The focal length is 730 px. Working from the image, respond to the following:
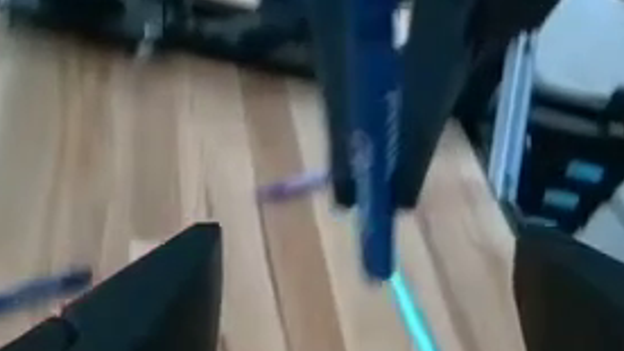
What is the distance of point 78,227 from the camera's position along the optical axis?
0.434m

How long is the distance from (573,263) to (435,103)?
10.2cm

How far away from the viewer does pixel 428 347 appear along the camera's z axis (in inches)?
18.89

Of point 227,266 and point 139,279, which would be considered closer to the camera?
point 139,279

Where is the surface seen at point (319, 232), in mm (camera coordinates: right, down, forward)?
(5, 39, 514)

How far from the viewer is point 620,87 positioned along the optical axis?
0.819 m

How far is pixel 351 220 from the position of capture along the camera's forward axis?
21.14 inches

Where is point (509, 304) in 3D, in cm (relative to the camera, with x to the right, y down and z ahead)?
(14.5, 9.4, 54.4)

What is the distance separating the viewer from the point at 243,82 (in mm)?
603

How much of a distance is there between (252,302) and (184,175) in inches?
4.15

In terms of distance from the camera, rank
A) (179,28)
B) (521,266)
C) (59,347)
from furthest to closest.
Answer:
(179,28) > (521,266) > (59,347)

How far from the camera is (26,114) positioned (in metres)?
0.480

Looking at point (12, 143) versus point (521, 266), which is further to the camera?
point (12, 143)

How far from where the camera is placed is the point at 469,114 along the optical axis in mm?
698

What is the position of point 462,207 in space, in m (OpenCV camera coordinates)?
(0.124, 0.026, 0.607)

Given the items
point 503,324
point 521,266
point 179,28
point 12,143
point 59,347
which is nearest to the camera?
point 59,347

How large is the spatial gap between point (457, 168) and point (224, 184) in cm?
23.1

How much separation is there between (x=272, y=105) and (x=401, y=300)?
0.636ft

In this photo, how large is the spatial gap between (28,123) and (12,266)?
4.56 inches

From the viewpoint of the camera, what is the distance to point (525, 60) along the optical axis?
643 millimetres

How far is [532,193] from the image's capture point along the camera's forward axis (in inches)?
30.69

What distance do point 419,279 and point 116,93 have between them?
25.5 centimetres

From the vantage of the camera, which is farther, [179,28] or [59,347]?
[179,28]
